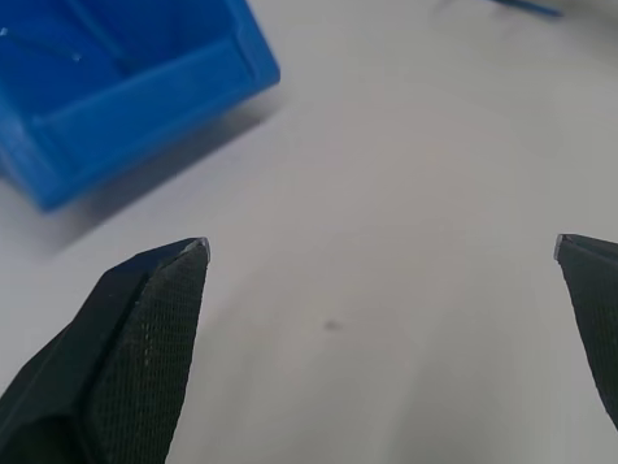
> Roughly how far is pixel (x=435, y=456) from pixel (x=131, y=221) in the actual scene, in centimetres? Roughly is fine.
~14 cm
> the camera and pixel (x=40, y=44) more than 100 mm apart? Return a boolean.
true
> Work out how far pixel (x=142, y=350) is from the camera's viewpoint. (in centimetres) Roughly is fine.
~7 cm
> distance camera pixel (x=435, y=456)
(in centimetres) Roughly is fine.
~15 cm
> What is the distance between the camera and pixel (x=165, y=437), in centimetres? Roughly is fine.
~8 cm
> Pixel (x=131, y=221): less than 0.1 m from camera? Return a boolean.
false
